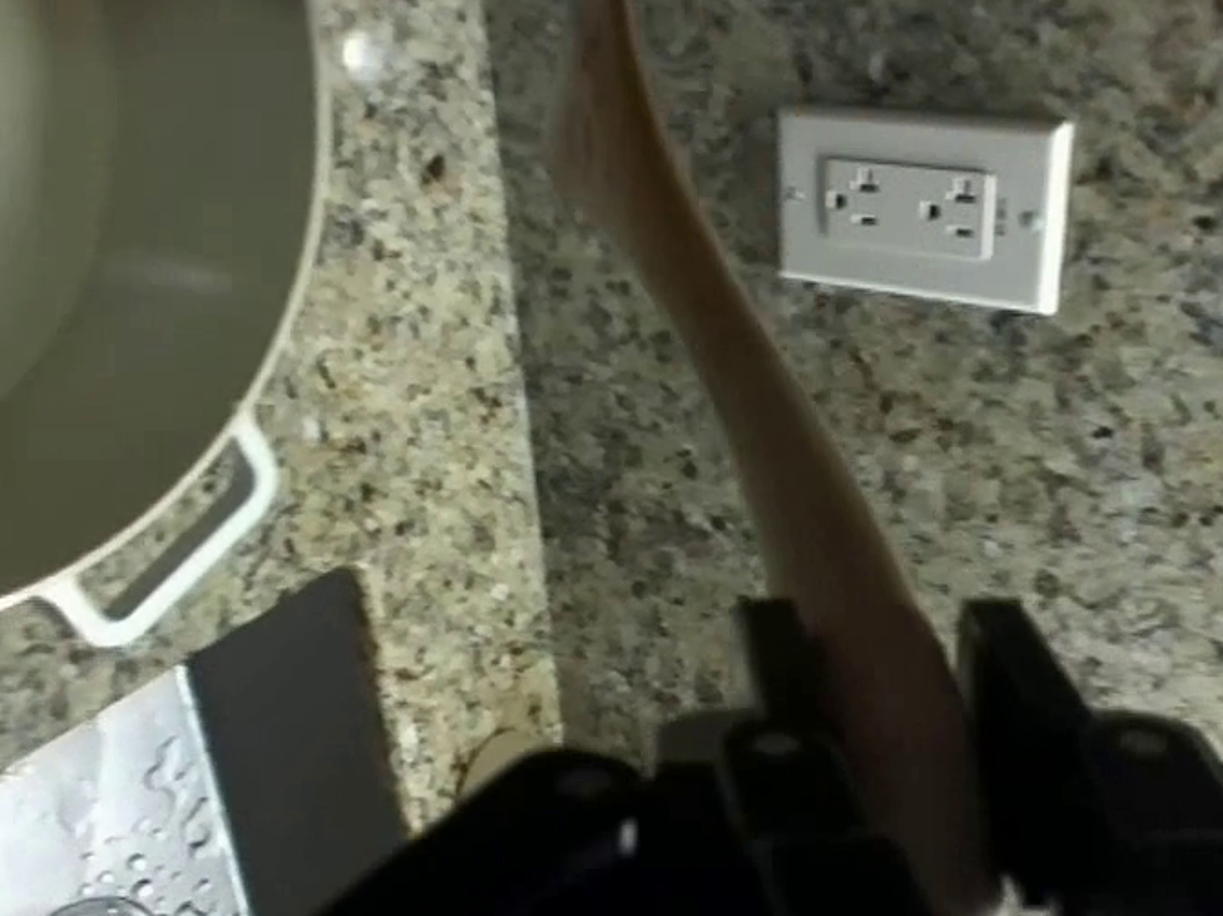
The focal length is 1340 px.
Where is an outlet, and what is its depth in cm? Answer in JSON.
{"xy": [920, 194], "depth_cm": 49.8}
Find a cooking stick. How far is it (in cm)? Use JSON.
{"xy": [897, 705], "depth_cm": 15.0}
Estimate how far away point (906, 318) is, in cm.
53.3
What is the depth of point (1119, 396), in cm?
49.8
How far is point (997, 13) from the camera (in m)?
0.461
